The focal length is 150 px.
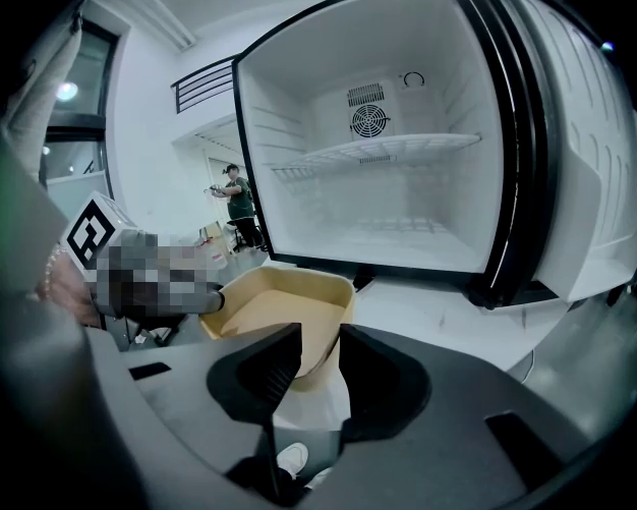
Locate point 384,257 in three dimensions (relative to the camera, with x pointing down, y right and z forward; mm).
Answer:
(4, 103, 230)

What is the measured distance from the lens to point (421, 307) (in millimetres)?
192

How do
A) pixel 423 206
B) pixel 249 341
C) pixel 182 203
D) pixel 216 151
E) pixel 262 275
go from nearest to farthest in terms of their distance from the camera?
1. pixel 249 341
2. pixel 262 275
3. pixel 423 206
4. pixel 182 203
5. pixel 216 151

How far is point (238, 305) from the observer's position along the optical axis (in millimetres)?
191

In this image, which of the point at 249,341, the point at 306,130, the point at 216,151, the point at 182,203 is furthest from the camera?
the point at 216,151

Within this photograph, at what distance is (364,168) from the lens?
34.8 cm

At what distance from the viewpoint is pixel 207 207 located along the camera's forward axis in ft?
9.50

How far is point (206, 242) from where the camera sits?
2115mm

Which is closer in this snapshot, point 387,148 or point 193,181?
point 387,148

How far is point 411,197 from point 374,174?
4.23 inches

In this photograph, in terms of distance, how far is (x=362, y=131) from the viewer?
11.78 inches

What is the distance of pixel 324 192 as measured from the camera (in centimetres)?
42.8

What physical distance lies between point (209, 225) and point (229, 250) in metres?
1.06

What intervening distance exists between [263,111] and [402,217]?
0.40 metres

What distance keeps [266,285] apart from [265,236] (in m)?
0.14

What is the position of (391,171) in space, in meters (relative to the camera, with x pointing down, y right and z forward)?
(-0.201, 0.175, 0.322)

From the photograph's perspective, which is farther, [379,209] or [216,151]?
[216,151]

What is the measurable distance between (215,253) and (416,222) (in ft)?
8.90

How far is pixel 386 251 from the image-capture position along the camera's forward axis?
24.0 centimetres

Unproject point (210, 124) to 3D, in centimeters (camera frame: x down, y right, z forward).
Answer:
(-215.4, -181.9, 176.2)

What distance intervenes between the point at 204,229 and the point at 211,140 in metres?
2.40

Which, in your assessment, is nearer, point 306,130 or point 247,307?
point 247,307

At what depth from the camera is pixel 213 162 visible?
3.11m
